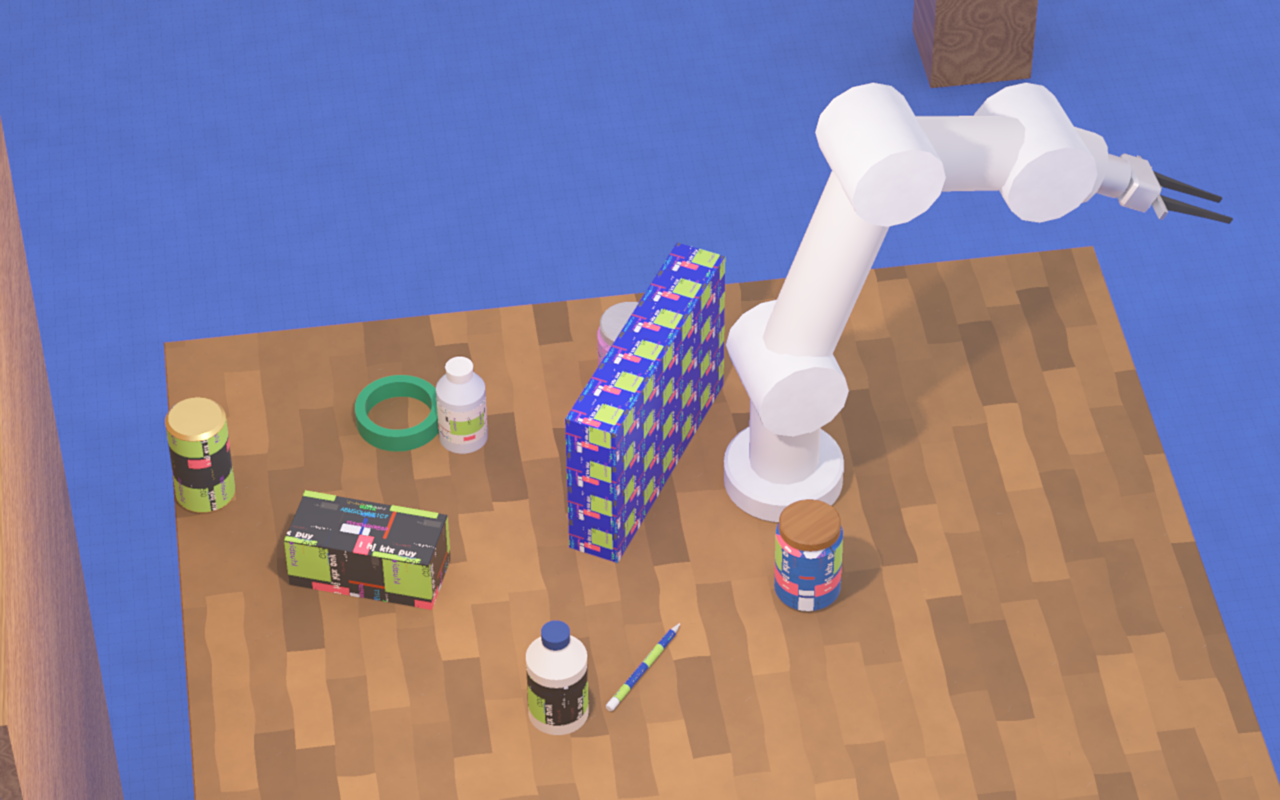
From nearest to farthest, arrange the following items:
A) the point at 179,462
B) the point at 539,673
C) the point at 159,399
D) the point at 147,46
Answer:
the point at 539,673, the point at 179,462, the point at 159,399, the point at 147,46

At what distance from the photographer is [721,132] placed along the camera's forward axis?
18.760 ft

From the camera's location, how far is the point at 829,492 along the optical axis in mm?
3822

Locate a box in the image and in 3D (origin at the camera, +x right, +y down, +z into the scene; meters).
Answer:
(645, 402), at (0.006, 0.003, 3.713)

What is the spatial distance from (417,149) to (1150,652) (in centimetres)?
229.7

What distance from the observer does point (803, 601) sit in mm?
3721

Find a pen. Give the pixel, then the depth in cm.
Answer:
(642, 668), 367.3 cm

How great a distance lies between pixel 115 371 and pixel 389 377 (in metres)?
1.470

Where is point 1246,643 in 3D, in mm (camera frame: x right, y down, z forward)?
(860, 345, 4933)

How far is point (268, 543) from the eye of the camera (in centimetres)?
381.4

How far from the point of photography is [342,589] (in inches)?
147.79

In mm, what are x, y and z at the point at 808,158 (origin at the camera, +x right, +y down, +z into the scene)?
(275, -394, 5671)

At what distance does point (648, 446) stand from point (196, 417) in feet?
1.615

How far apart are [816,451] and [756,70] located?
2101mm

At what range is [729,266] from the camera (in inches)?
216.19

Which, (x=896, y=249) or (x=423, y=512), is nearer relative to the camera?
(x=423, y=512)

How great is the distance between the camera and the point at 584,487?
3725 millimetres

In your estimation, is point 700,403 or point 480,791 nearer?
point 480,791

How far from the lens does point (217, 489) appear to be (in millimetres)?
3823
